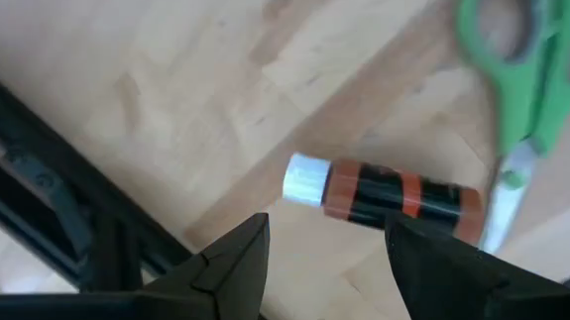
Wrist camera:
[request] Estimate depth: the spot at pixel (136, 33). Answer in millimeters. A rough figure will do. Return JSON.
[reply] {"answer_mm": 199}
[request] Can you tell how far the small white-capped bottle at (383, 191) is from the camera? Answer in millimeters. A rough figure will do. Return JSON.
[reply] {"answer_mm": 168}
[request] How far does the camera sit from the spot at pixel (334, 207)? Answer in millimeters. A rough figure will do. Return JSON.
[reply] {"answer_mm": 176}
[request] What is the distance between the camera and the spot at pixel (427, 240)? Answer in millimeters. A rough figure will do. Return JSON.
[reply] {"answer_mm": 78}
